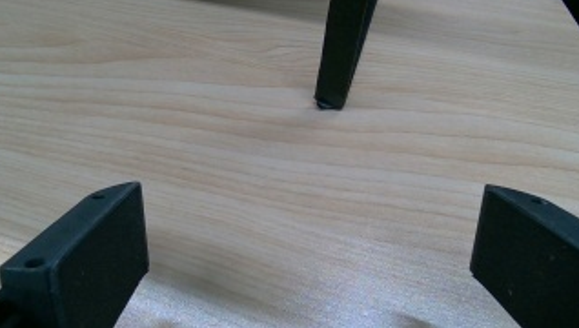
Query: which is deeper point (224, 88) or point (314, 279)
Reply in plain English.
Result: Point (224, 88), by depth.
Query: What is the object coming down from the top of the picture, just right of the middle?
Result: It is a black, slanted leg that narrows towards the bottom.
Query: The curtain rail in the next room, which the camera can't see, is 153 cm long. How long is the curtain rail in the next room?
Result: The curtain rail is 153 cm long.
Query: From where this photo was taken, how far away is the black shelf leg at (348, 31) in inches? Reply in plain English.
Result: Approximately 7.4in.
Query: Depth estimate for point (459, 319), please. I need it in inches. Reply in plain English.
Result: It's 5.7in away.
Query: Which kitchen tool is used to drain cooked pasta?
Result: A colander
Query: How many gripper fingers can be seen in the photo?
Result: There are two gripper fingers in view.
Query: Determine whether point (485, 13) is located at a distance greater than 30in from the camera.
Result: no
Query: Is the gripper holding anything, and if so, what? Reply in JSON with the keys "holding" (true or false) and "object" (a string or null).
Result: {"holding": false, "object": null}
